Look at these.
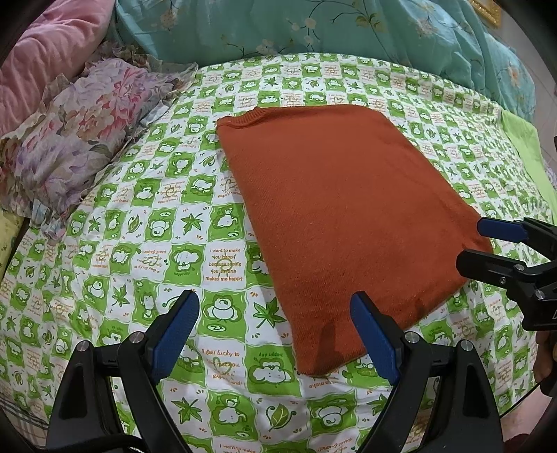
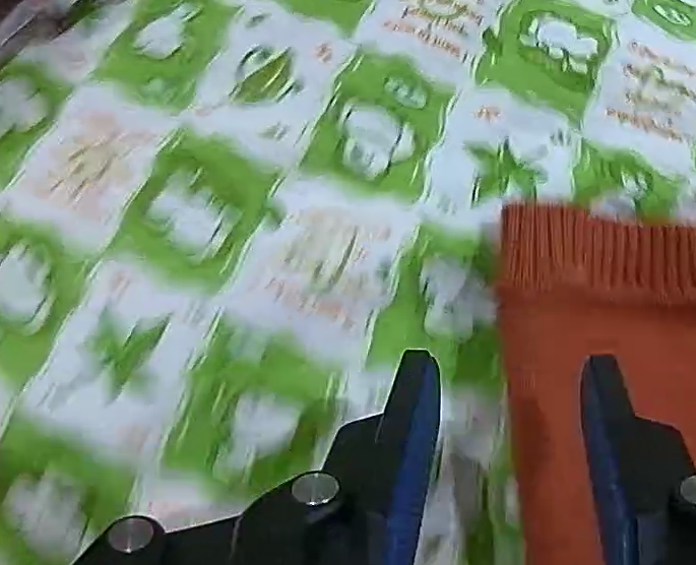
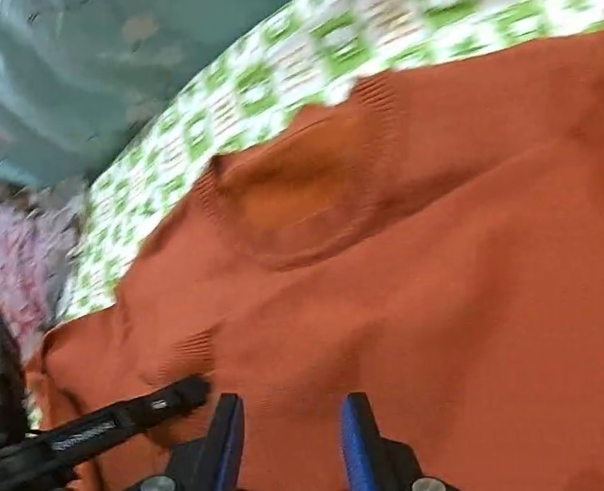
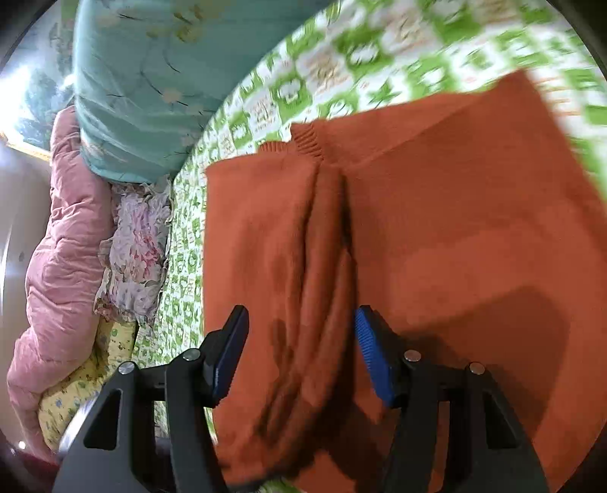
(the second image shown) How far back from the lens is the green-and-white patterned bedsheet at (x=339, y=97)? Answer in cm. 18.4 cm
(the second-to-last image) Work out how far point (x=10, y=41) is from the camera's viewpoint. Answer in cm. 33.6 cm
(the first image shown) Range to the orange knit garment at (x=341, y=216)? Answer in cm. 17.1 cm
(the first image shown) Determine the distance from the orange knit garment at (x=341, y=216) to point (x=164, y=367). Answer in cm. 16.0 cm
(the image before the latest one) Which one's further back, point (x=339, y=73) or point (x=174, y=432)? Point (x=339, y=73)
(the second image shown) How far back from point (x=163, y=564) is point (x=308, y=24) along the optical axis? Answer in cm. 11.3 cm
